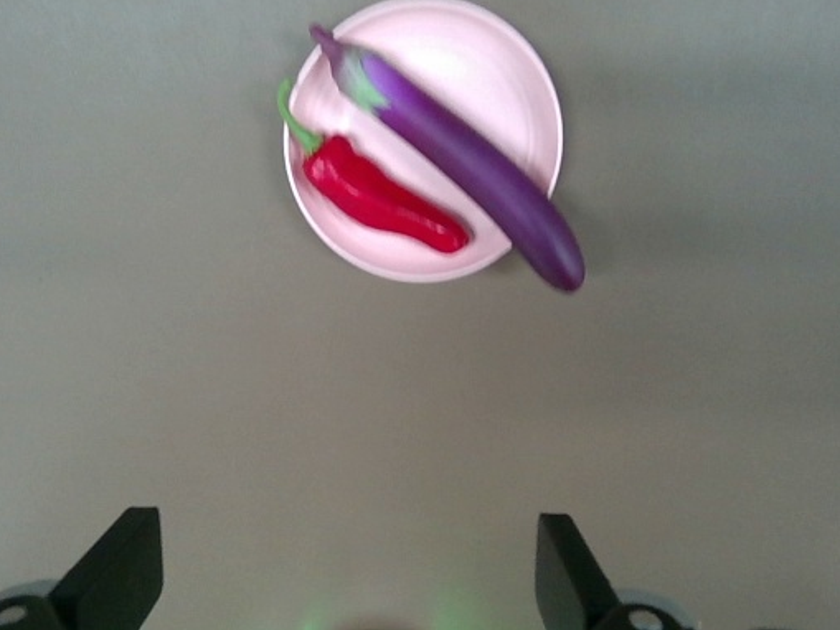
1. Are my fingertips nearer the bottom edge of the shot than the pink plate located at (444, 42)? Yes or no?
Yes
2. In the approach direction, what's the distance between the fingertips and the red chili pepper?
299 millimeters
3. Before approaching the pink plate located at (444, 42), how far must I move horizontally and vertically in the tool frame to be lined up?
Right: 48 millimeters, then up: 223 millimeters
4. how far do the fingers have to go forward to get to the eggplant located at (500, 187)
281 millimeters
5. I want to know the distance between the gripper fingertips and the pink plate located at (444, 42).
379 millimeters
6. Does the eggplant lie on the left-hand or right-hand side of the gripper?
Right
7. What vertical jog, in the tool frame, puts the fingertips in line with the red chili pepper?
Up: 134 millimeters
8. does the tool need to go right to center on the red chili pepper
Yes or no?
No
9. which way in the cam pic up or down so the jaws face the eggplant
Up
